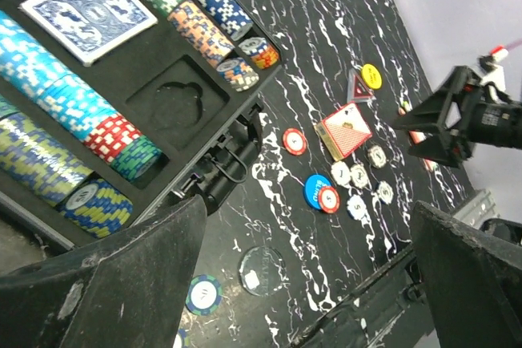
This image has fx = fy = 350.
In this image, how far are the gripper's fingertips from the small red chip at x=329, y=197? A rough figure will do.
354 mm

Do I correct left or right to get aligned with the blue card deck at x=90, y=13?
Left

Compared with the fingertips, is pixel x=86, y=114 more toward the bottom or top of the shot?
Top

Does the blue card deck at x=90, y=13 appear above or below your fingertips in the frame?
Above

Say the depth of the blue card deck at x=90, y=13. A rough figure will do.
312 mm

